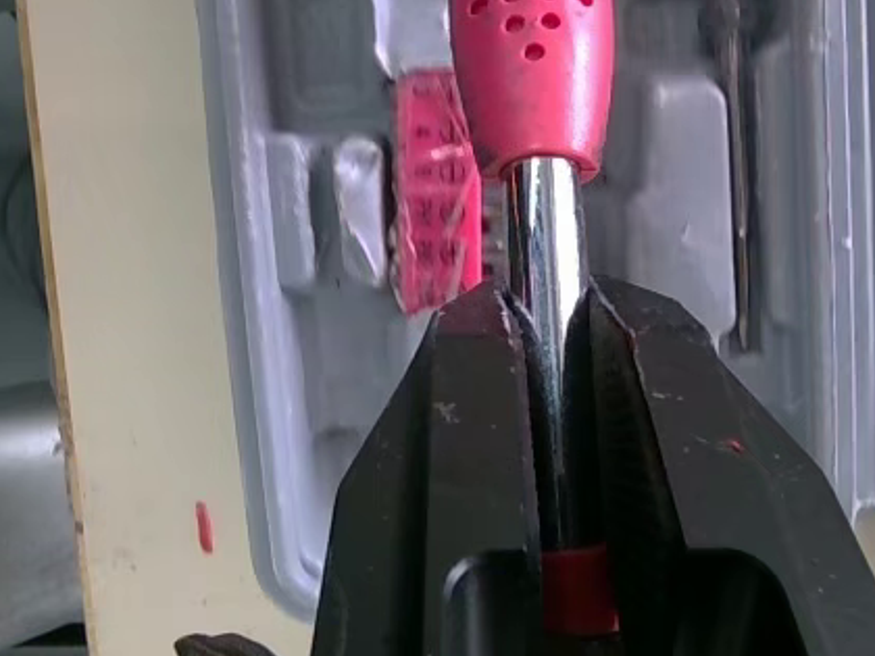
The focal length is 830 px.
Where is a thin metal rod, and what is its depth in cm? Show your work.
Location: (548, 257)
Edges: (542, 158), (564, 547)
Apparent size = √((564 - 542)² + (547 - 158)²) = 390 px
True size ≈ 4.3 cm
Distance = focal length · true size / apparent size = 830 · 4.3 / 390 = 9.2 cm
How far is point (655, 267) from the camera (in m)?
0.159
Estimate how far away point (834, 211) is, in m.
0.152
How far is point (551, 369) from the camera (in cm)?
8.7
